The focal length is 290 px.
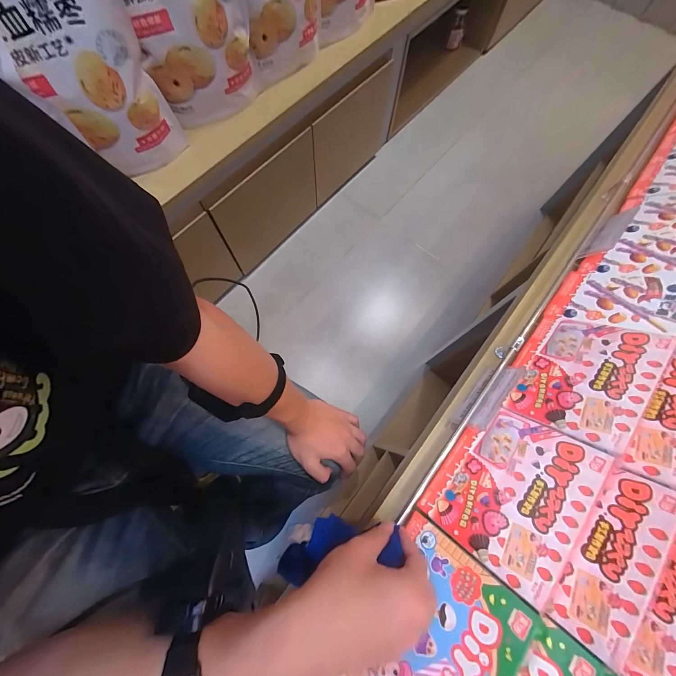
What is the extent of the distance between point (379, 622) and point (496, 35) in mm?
2358

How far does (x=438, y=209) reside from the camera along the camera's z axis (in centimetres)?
120.3

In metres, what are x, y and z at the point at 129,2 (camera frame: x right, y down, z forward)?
(-0.392, -0.628, 0.550)

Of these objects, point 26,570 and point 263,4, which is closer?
point 26,570

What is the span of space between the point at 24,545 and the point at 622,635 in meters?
0.531

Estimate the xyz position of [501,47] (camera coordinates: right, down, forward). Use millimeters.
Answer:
(833, -1475, 1492)

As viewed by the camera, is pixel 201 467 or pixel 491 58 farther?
pixel 491 58

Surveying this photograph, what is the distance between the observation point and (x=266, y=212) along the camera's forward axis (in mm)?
1292

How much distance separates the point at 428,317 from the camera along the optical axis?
1078 millimetres

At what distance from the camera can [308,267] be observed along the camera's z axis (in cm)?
117.0

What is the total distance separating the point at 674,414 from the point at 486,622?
0.268 m

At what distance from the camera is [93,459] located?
0.342m

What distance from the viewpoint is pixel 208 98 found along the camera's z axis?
0.748m

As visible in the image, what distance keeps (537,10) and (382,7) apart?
3.940ft

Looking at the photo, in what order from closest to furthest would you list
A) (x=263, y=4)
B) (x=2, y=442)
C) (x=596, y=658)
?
(x=2, y=442)
(x=596, y=658)
(x=263, y=4)

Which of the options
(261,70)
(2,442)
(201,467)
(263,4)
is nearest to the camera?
(2,442)

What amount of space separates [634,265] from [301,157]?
1.023 metres

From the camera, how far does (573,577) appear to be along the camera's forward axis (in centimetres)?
26.0

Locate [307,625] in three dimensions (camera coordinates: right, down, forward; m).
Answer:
(-0.021, 0.201, 0.206)

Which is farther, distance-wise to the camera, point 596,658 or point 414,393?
point 414,393

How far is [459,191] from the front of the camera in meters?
1.268

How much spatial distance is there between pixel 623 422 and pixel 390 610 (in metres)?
0.271

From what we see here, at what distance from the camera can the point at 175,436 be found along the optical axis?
386 millimetres
